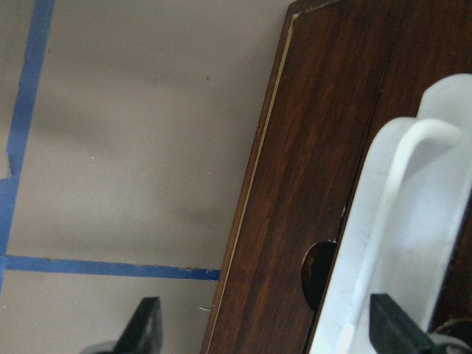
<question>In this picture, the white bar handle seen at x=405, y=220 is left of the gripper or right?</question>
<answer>right</answer>
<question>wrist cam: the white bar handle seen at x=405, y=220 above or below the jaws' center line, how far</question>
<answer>45 millimetres up</answer>
